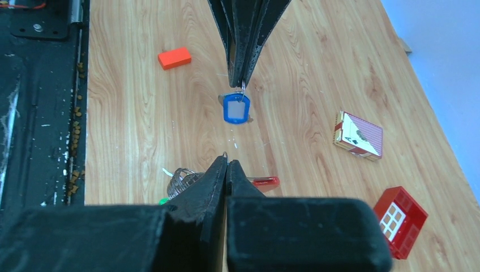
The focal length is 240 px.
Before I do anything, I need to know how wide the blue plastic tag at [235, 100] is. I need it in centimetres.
2.0 cm
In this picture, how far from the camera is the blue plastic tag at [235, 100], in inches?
7.3 in
